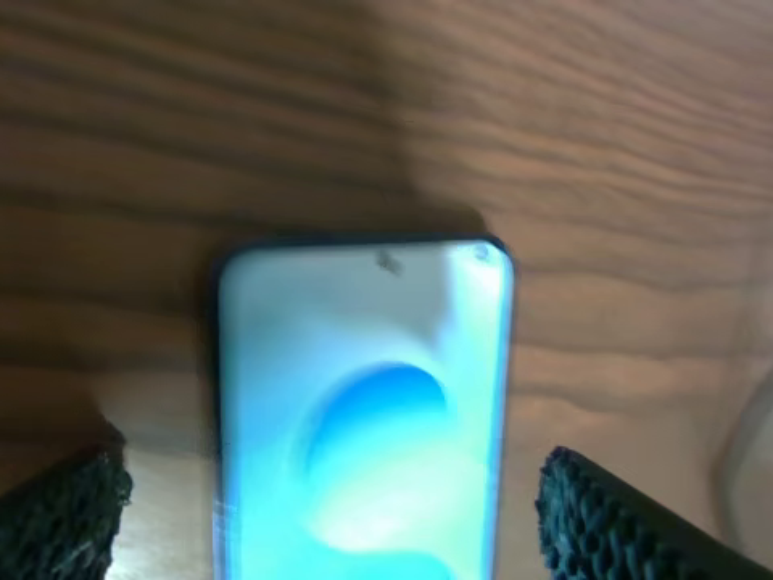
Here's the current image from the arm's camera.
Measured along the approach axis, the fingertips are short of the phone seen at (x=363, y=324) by 22 mm.
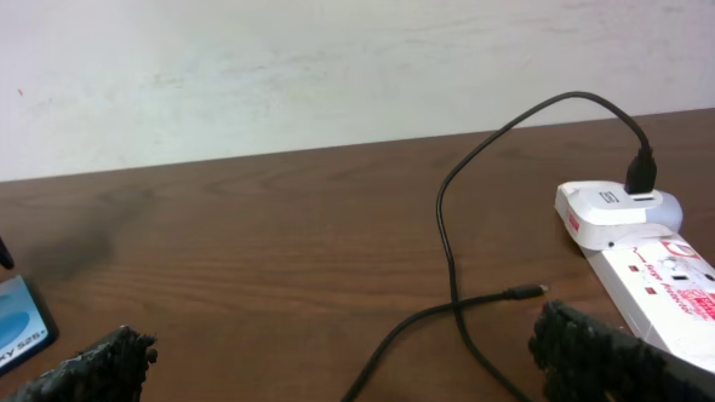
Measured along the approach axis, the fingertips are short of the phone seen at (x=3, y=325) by 225 mm.
